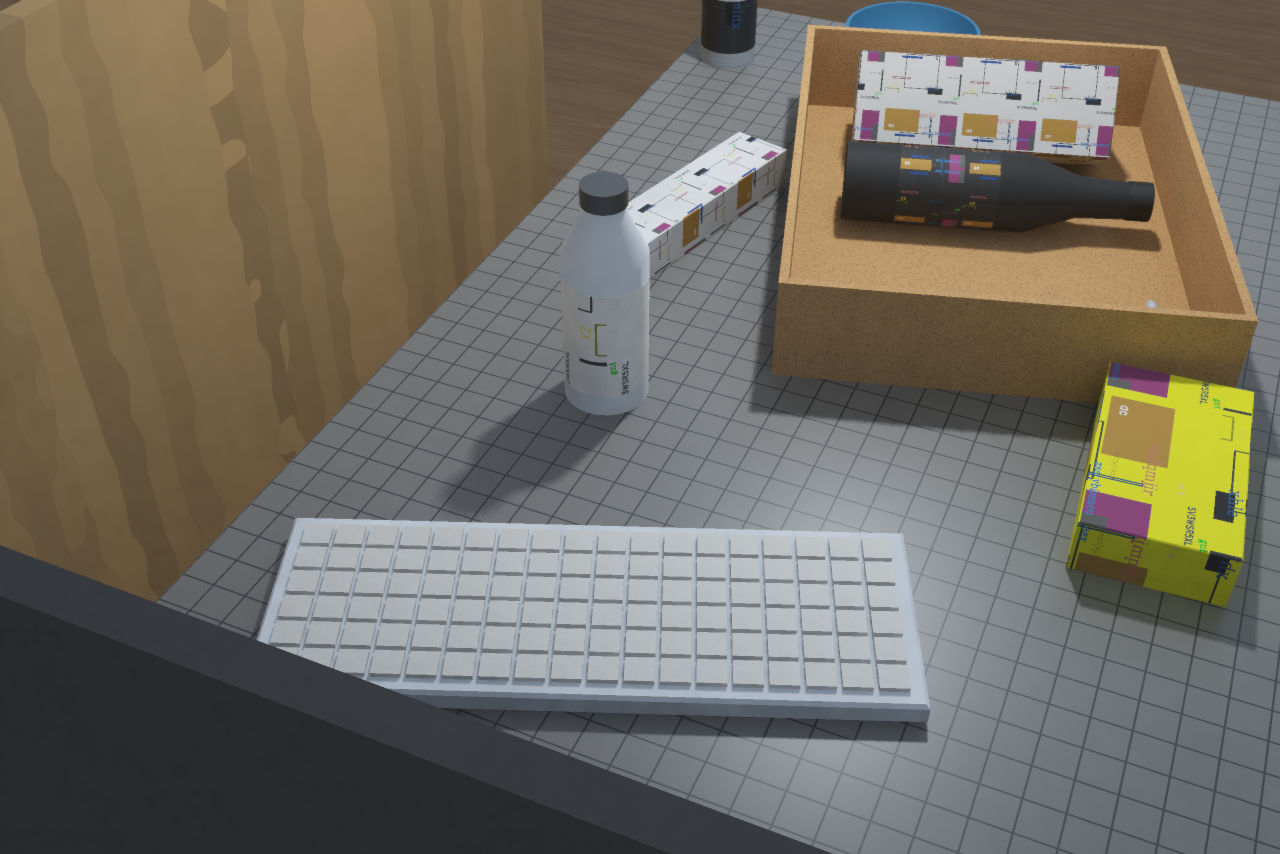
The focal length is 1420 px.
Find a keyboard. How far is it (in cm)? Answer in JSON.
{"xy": [607, 617], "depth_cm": 77.1}
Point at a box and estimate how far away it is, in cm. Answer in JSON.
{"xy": [1166, 485], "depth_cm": 82.4}
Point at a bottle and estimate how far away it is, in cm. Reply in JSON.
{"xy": [605, 301], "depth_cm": 87.3}
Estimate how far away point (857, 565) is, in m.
0.802
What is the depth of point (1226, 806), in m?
0.699
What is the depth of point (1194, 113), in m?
1.259
